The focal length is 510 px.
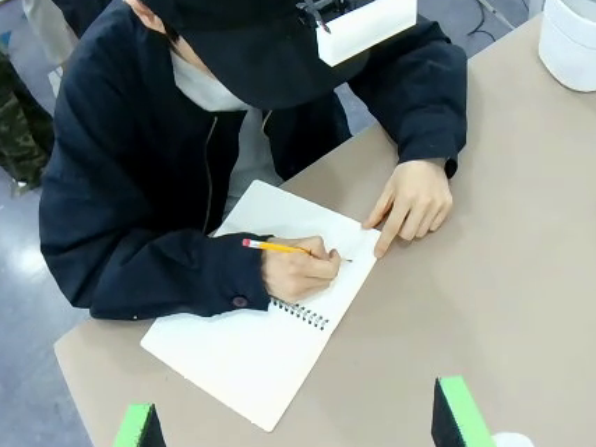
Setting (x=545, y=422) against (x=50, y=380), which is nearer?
(x=545, y=422)

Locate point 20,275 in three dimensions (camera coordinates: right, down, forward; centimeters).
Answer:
(-110.8, 20.1, 180.4)

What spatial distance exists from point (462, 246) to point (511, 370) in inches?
6.42

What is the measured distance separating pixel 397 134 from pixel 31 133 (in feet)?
5.436

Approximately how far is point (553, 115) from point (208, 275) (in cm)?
53.8

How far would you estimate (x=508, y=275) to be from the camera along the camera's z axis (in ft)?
1.881

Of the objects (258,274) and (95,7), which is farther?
(95,7)

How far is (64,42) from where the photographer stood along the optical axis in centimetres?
190.8

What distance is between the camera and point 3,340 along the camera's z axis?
167.1 cm

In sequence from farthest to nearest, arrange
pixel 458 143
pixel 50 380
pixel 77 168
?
pixel 50 380 > pixel 458 143 > pixel 77 168

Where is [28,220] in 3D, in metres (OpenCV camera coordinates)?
(-1.140, -0.026, 1.939)

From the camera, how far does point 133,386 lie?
1.926 ft

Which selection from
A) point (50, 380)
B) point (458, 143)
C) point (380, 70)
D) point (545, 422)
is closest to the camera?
point (545, 422)

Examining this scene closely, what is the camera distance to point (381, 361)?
1.814 feet

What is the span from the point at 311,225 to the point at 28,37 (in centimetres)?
283.8

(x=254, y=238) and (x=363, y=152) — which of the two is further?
(x=363, y=152)

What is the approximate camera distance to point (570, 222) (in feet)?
1.934

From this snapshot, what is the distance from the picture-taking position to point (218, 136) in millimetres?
698

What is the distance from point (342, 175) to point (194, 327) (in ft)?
0.922

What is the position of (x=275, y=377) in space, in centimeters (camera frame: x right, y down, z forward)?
(-2.4, 17.7, 56.3)

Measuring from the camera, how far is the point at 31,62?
2.496 meters

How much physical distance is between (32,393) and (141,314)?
1.291 m

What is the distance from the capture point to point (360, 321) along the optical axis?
0.580 m
